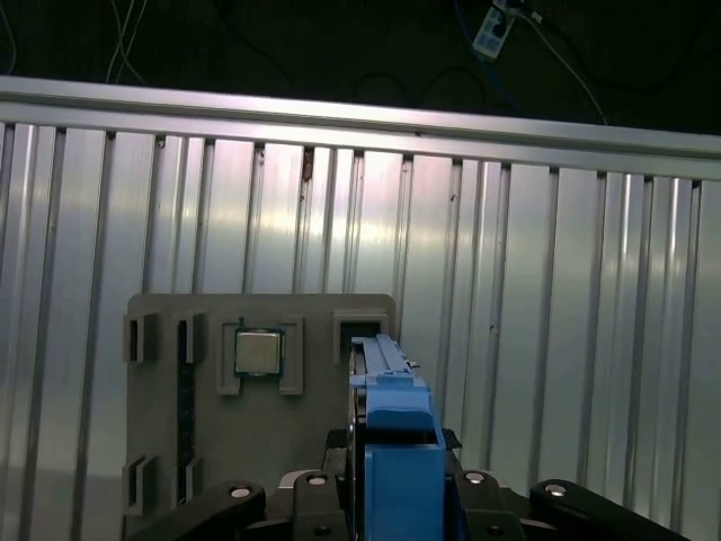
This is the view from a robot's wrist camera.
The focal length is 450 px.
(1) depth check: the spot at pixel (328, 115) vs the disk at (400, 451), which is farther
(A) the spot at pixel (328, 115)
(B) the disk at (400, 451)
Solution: A
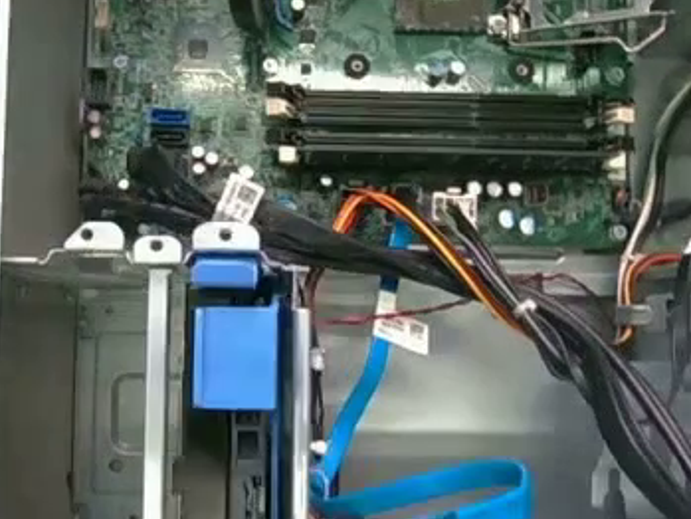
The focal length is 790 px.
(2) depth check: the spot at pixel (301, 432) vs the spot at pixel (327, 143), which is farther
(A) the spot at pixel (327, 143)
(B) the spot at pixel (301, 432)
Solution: A
